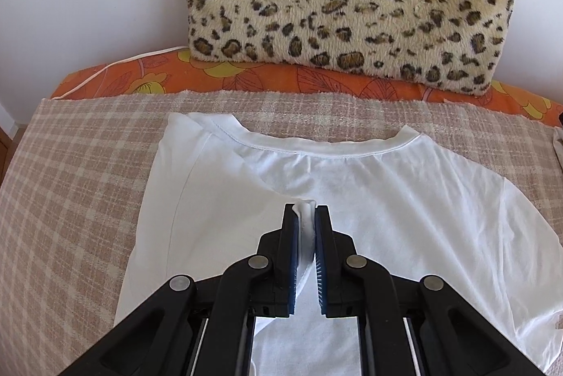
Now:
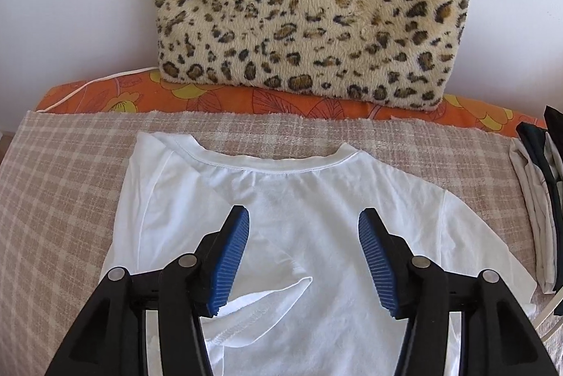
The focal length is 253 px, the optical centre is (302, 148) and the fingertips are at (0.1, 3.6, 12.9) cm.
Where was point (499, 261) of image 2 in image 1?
[551, 253]
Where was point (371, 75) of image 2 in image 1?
[425, 55]
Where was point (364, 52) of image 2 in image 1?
[418, 30]
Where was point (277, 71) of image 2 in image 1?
[325, 47]
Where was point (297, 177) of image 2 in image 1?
[358, 162]
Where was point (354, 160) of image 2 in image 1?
[417, 144]
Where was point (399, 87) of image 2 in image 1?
[452, 69]
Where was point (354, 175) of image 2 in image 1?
[418, 160]
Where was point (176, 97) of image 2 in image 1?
[210, 76]
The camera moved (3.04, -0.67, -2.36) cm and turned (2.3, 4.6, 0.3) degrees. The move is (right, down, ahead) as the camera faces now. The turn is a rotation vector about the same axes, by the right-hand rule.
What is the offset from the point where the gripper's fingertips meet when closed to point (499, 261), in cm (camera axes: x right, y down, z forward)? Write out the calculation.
Match in image 1: (551, 253)
Lens distortion: too large to triangulate
Depth ≈ 16.4 cm
Right of the camera ≈ 18.4 cm
Down from the camera ≈ 10.6 cm
Offset = (right, down, depth) - fingertips = (18.4, 10.6, 16.4) - (0.1, 3.6, 12.9) = (18.3, 7.0, 3.5) cm
Between the fingers? no
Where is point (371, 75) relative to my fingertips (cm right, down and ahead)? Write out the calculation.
Match in image 1: (425, 55)
Lens distortion: too large to triangulate
Depth ≈ 25.1 cm
Right of the camera ≈ 7.2 cm
Down from the camera ≈ -7.6 cm
Offset = (right, down, depth) - fingertips = (7.2, -7.6, 25.1) - (0.1, 3.6, 12.9) = (7.1, -11.2, 12.2) cm
Between the fingers? no
